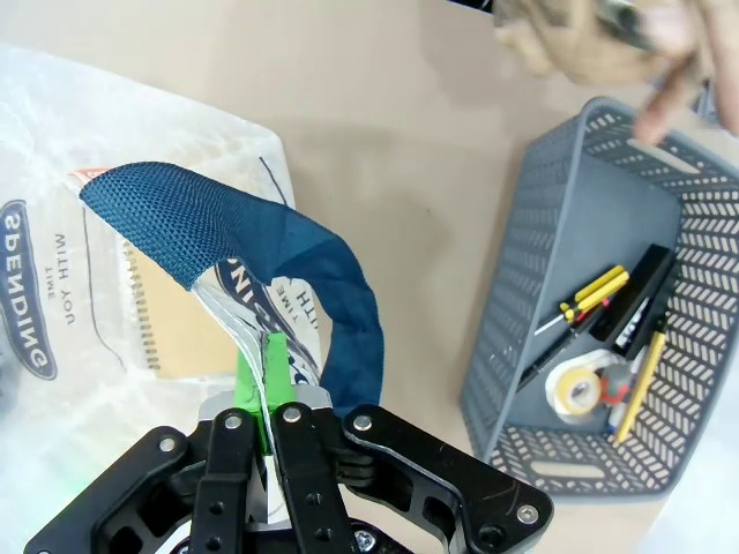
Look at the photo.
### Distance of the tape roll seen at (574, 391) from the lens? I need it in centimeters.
Approx. 32.5 cm

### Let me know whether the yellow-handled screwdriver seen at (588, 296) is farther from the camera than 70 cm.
No

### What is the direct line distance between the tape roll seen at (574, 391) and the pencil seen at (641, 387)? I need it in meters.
Approx. 0.071 m

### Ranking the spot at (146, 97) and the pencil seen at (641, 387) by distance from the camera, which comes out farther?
The pencil seen at (641, 387)

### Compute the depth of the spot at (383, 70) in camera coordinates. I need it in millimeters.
Approx. 273 mm

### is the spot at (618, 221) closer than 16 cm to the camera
No

